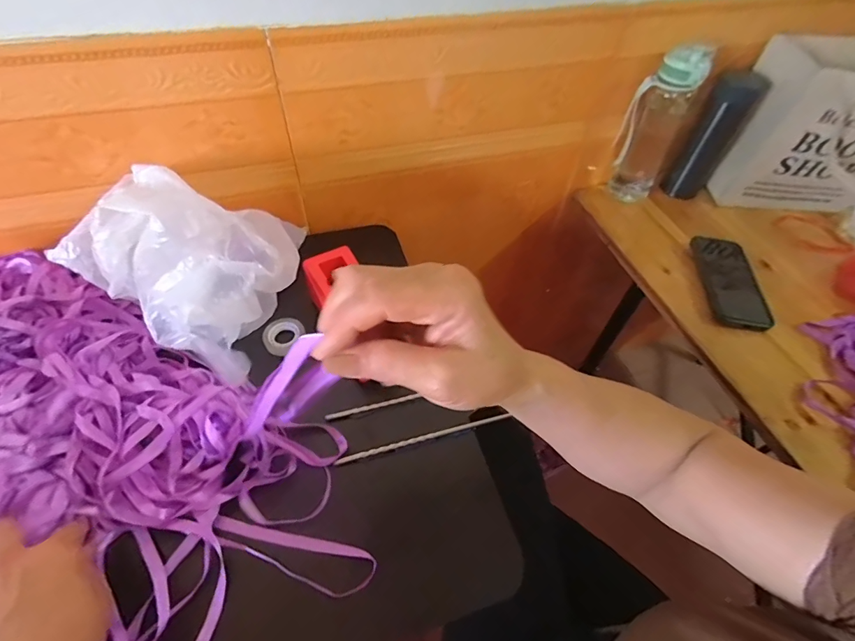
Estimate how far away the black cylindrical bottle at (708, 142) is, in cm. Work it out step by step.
Endpoints: (751, 70), (668, 196)
True size: about 24.6 cm
Size in the image = sqrt((751 - 668)^2 + (196 - 70)^2) = 151 px
Focal length: about 420 px
Distance = focal length * true size / size in the image = 420 * 24.6 / 151 = 68.4 cm
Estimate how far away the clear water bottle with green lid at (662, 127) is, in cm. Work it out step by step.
Endpoints: (697, 44), (618, 199)
True size: about 27.4 cm
Size in the image = sqrt((697 - 618)^2 + (199 - 44)^2) = 174 px
Distance = focal length * true size / size in the image = 420 * 27.4 / 174 = 66.1 cm
